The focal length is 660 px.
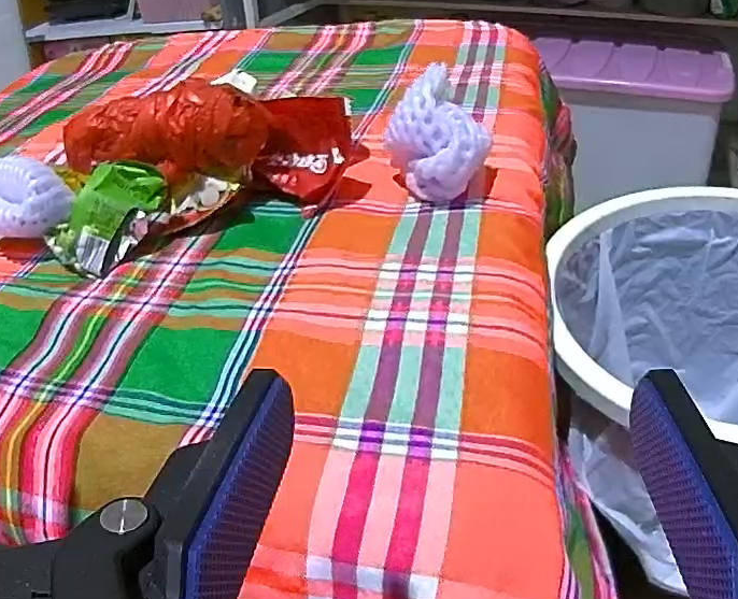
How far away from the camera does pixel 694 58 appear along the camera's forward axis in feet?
3.522

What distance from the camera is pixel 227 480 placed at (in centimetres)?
9.3

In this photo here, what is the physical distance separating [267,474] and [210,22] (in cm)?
130.5

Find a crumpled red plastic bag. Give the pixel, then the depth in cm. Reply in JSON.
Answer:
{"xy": [166, 129], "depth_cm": 33.2}

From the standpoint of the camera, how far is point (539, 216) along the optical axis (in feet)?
1.145

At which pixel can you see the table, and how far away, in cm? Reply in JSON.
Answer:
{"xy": [440, 356], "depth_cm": 25.8}

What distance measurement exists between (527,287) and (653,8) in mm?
1118

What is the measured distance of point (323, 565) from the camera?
0.198 m

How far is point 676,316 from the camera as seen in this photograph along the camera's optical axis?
18.49 inches

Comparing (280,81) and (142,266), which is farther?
(280,81)

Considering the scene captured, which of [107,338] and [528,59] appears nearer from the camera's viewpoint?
[107,338]

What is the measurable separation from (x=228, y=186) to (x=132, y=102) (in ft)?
0.243

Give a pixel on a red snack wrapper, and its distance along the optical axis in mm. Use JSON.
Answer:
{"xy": [306, 146], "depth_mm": 373}

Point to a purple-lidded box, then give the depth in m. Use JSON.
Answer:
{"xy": [639, 109], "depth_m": 1.033}

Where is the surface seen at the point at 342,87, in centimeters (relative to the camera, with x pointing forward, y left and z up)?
(52.8, 2.4, 17.4)

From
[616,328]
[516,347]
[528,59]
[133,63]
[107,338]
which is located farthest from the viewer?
[133,63]

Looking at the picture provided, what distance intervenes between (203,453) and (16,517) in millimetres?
190

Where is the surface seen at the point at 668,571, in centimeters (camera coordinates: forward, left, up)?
(30.5, -15.2, -15.0)

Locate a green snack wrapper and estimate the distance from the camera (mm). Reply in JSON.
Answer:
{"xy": [112, 211], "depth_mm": 327}

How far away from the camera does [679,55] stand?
1095mm

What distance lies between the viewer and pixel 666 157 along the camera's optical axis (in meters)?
1.071

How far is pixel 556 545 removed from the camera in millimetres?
201
